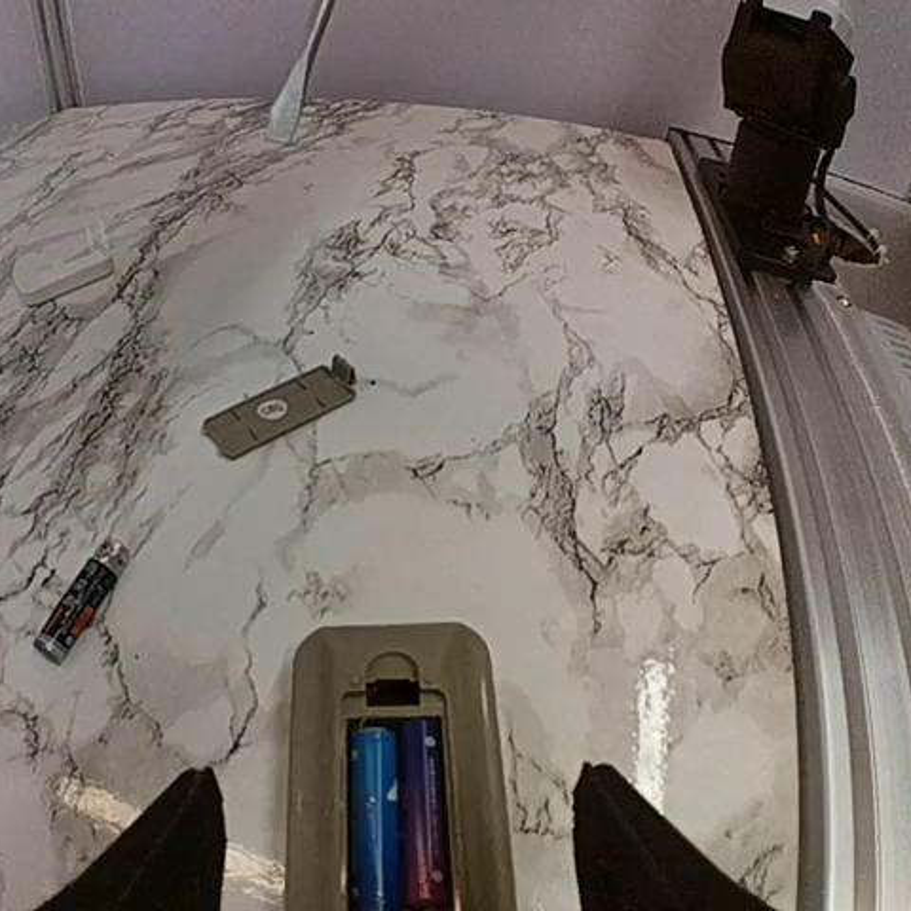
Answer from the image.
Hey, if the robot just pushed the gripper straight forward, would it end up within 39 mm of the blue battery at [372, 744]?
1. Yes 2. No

1

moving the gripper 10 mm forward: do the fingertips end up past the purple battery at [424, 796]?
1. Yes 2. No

2

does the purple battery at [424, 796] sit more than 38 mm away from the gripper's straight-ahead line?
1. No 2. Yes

1

